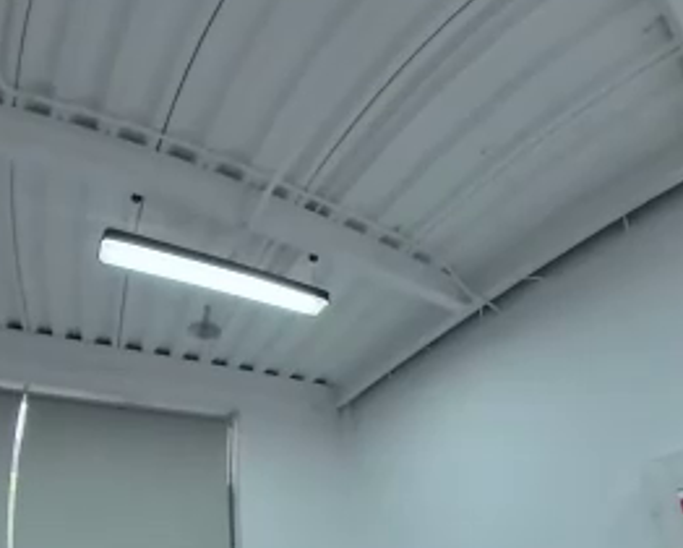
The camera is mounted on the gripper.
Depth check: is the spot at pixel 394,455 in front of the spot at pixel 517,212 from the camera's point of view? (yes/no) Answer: No
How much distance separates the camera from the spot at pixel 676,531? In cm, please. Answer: I'd say 88 cm.
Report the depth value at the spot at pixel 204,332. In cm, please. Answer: Depth: 339 cm.
